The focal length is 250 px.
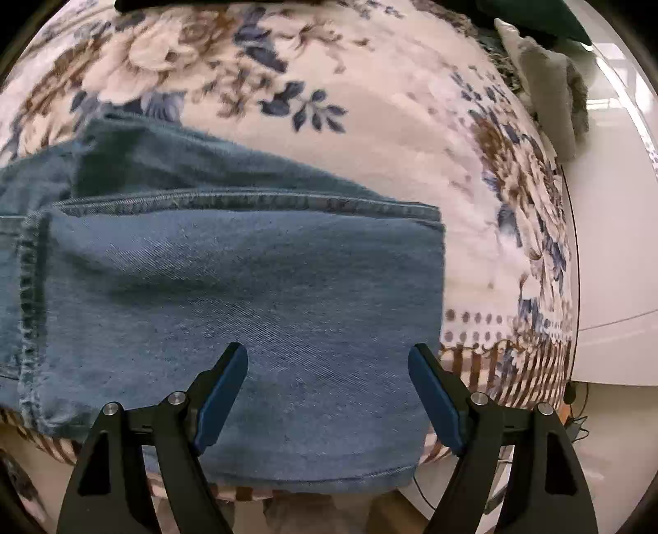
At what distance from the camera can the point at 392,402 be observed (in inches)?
6.08

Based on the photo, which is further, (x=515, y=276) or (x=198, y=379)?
(x=515, y=276)

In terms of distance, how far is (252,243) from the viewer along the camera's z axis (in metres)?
0.141

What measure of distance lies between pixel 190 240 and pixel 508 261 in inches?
12.26

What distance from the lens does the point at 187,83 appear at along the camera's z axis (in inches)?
5.35

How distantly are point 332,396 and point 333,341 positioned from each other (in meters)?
0.035

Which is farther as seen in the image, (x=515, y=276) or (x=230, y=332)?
(x=515, y=276)

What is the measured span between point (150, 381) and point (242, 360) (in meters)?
0.069

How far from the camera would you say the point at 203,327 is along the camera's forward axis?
0.128 meters

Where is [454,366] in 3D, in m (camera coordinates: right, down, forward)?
(0.120, 0.084, 0.206)

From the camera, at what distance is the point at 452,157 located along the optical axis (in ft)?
0.728

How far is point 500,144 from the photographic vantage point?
268mm

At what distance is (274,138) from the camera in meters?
0.165

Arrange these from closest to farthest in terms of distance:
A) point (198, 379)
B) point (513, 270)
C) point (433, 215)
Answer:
point (198, 379) < point (433, 215) < point (513, 270)

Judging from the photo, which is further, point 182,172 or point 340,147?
point 340,147

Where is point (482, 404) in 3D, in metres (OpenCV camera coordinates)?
(0.052, 0.043, 0.065)

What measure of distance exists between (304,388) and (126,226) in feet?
0.484

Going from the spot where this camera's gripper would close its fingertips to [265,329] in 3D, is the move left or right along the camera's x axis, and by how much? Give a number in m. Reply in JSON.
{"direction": "left", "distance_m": 0.035}

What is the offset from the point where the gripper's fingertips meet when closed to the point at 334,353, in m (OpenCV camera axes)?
(0.004, 0.009, 0.019)

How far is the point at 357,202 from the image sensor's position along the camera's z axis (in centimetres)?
16.1

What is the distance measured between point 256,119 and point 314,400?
202 millimetres

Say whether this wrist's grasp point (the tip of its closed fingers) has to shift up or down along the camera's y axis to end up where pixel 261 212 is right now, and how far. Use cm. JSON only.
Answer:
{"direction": "up", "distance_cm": 7.5}

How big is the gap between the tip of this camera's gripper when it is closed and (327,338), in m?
0.019

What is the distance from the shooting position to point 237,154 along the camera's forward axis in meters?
0.139

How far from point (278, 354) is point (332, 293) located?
0.159ft

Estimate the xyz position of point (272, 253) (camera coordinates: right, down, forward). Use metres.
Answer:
(-0.031, -0.014, 0.144)

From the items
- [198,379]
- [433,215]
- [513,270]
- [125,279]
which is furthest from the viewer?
[513,270]
